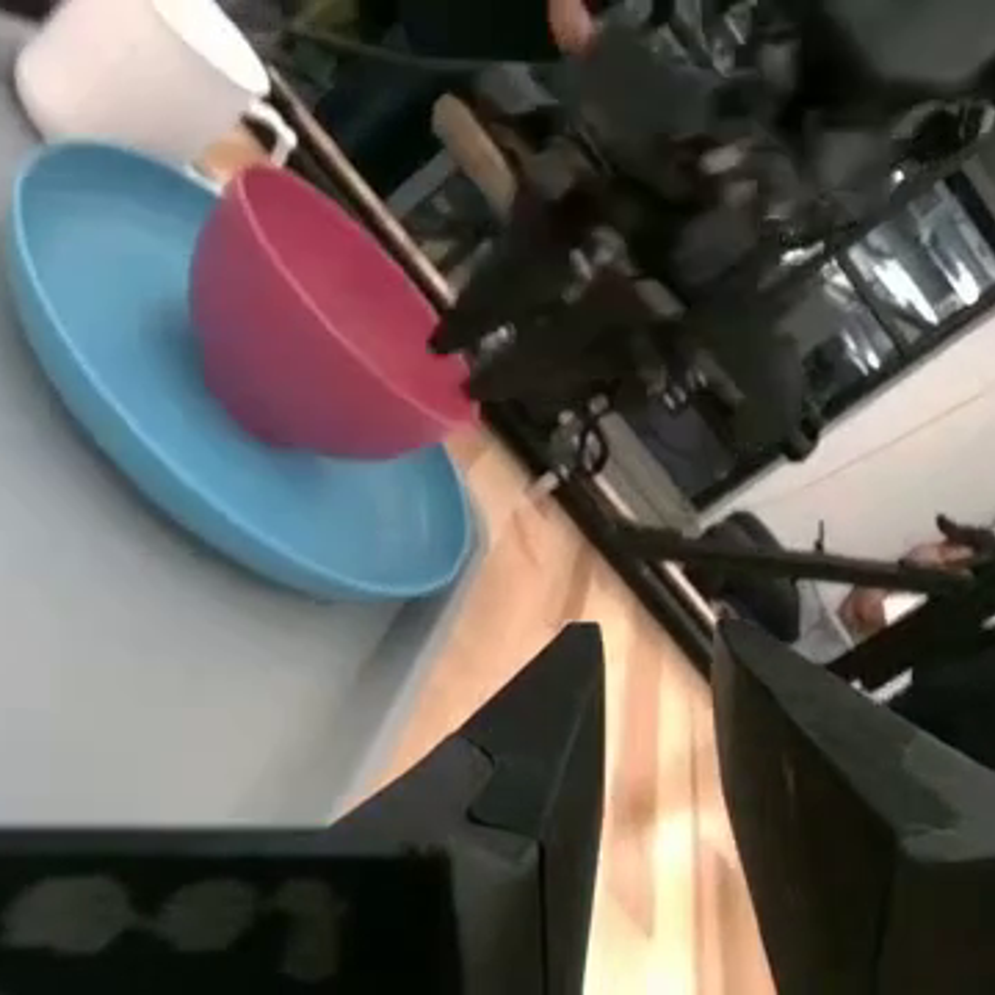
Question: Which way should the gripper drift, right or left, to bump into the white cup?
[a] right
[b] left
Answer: b

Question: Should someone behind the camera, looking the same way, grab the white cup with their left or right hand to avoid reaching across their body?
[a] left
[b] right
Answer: a

